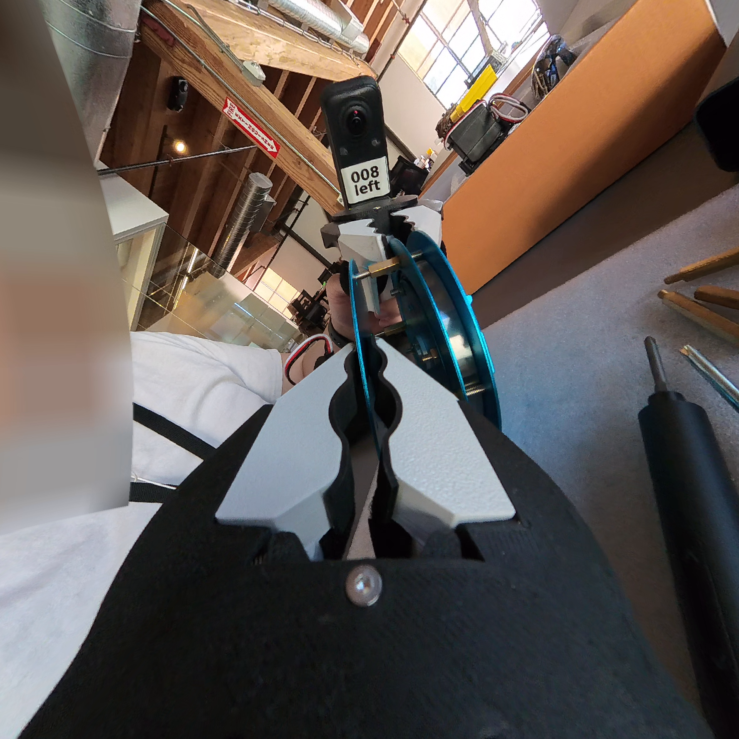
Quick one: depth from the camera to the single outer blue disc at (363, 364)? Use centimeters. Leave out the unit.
12.2
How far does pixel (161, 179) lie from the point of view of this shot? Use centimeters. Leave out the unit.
428.0
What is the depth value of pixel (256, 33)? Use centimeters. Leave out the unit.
302.4
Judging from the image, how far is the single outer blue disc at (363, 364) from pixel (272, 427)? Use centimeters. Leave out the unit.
4.7
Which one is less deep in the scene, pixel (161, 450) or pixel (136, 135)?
pixel (161, 450)
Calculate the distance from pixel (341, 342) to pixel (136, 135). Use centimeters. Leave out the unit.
445.1
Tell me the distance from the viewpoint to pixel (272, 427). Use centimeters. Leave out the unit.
8.7
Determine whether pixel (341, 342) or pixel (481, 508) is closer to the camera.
pixel (481, 508)
